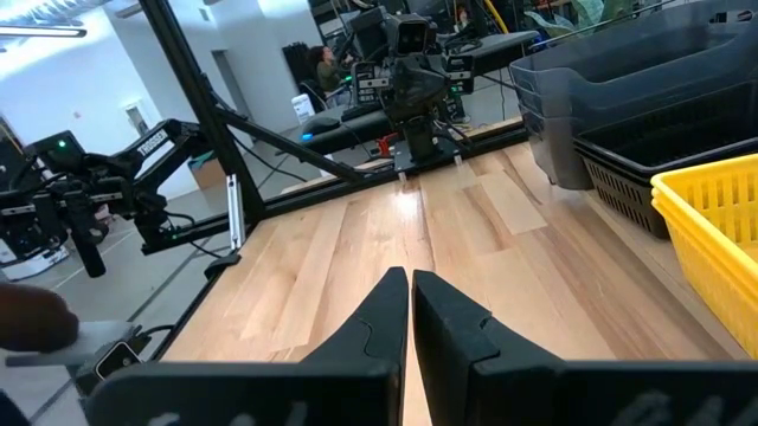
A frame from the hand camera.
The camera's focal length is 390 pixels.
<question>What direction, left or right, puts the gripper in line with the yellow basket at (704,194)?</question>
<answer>From what I can see, right.</answer>
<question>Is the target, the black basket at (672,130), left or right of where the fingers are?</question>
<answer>Looks like right.</answer>
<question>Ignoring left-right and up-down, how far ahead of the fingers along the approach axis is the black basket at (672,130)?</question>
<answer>302 millimetres.</answer>
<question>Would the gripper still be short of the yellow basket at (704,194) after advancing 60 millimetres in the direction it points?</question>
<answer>yes</answer>
